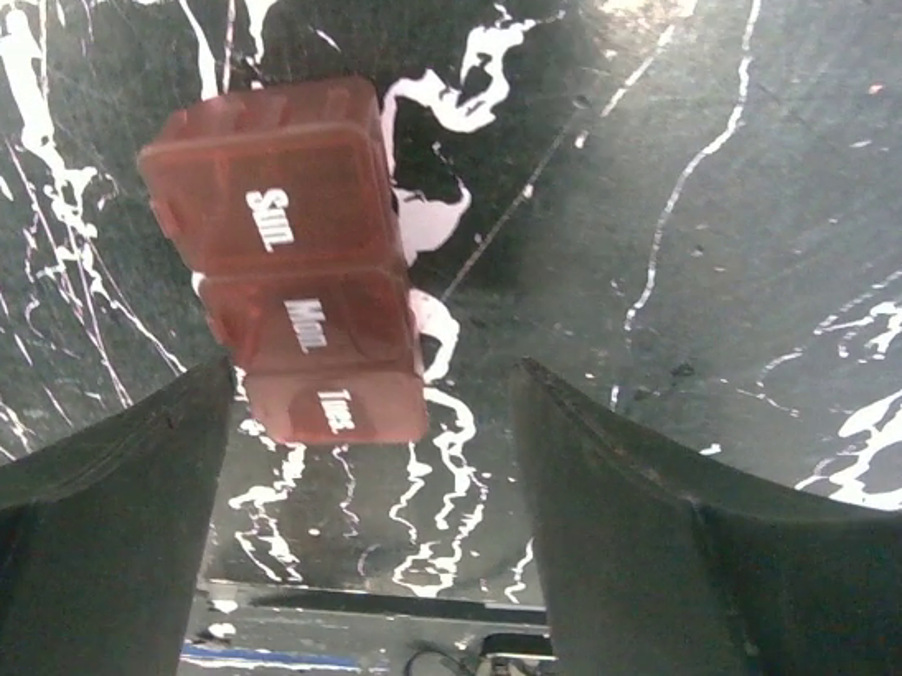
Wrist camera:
To fit around the reddish-brown pill box @ (269, 188), the fingers should spread 39 millimeters.
The reddish-brown pill box @ (269, 188) appears at a camera distance of 106 millimeters.
